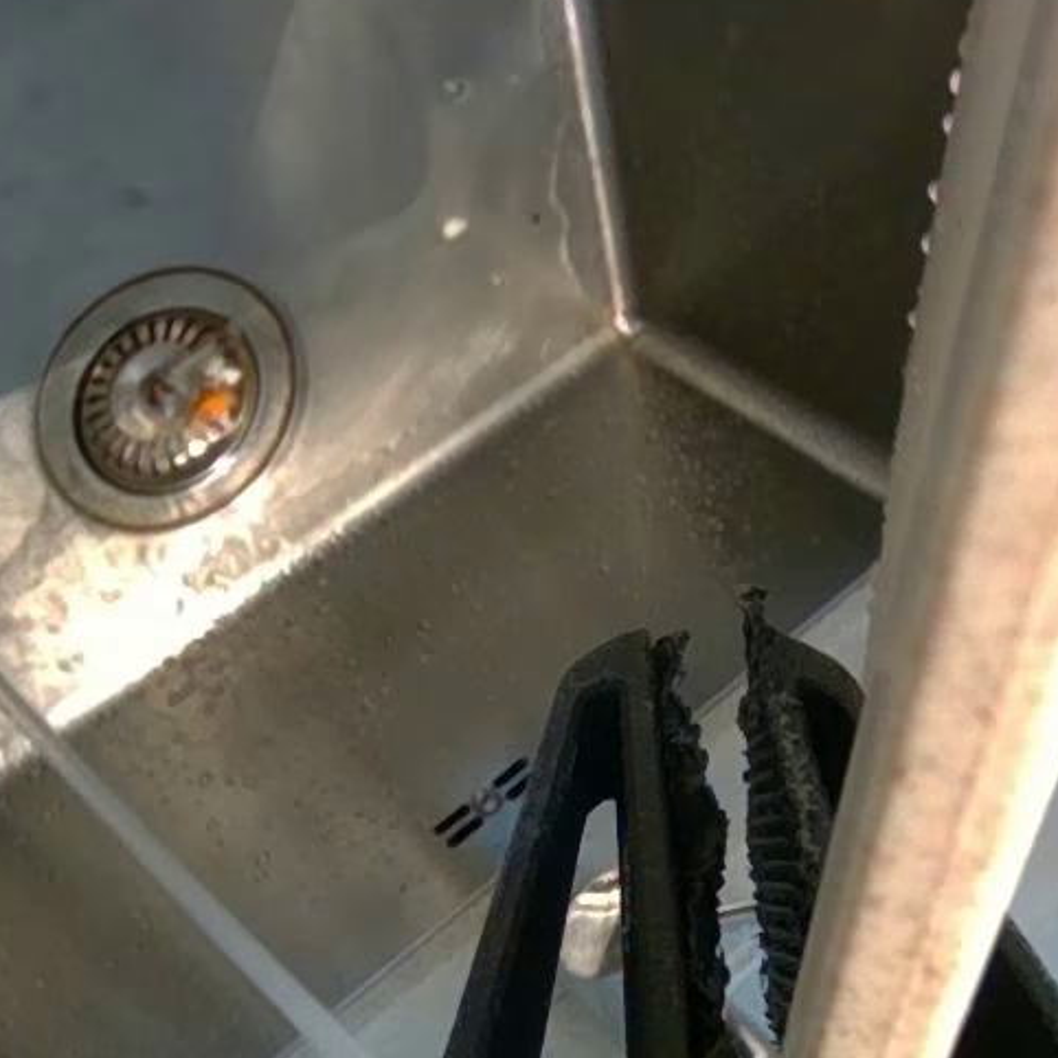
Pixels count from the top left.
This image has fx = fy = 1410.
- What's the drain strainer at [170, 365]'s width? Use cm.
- 11.7 centimeters
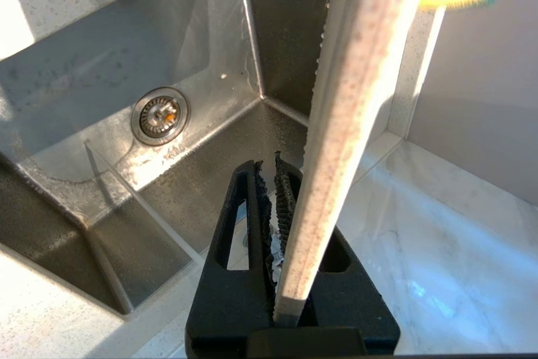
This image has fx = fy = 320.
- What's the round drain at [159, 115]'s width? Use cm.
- 11.8 centimeters
